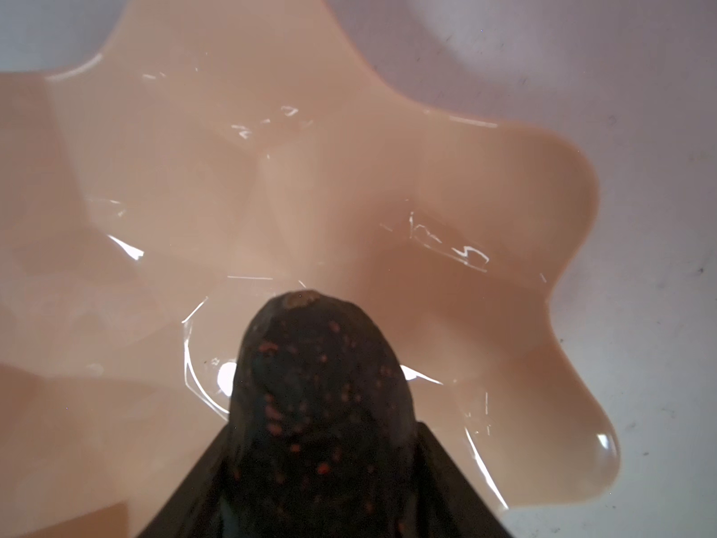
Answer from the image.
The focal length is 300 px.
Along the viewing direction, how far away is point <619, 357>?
19.4 centimeters.
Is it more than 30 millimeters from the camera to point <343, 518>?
Yes.
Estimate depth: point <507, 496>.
13.0 centimeters.
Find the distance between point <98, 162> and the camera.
10.0 centimeters.
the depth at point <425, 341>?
13.3 centimeters.
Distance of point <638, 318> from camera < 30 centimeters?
Yes.
